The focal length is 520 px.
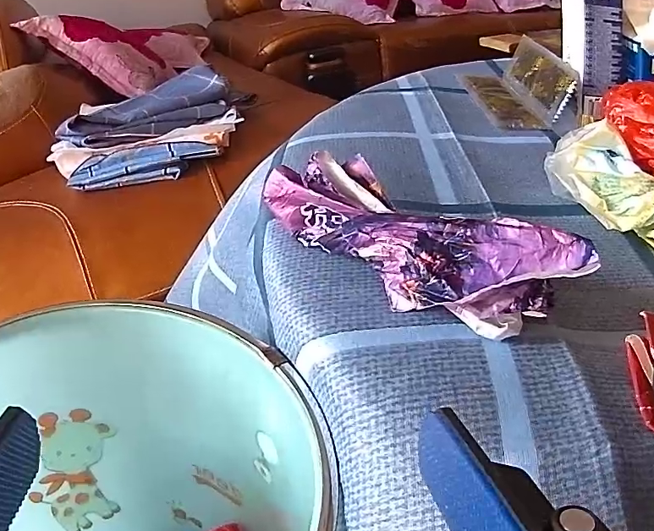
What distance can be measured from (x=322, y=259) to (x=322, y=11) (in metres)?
2.007

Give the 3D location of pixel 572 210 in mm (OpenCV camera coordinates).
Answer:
(141, -31, 274)

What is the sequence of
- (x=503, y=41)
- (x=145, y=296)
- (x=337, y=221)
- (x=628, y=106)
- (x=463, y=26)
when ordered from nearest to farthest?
(x=337, y=221) → (x=628, y=106) → (x=145, y=296) → (x=503, y=41) → (x=463, y=26)

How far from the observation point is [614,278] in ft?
0.733

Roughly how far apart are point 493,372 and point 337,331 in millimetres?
62

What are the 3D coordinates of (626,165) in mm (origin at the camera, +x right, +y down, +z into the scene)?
(166, -53, 248)

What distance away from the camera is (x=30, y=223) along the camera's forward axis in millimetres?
813

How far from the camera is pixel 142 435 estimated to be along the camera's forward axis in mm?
294

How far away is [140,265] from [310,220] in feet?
2.027

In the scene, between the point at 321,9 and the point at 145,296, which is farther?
the point at 321,9

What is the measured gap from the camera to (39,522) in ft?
0.907

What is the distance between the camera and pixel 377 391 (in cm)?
17.4

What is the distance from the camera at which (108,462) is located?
301mm

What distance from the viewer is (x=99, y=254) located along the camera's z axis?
785mm

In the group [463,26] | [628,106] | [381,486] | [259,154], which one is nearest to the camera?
[381,486]

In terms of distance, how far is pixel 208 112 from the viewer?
1.002 meters

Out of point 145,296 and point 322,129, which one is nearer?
point 322,129

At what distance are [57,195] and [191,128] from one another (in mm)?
283

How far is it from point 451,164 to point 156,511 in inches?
12.41

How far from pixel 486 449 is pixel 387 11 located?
2.273 m

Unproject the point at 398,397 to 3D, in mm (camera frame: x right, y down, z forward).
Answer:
(25, 43, 169)

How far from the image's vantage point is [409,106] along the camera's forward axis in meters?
0.413
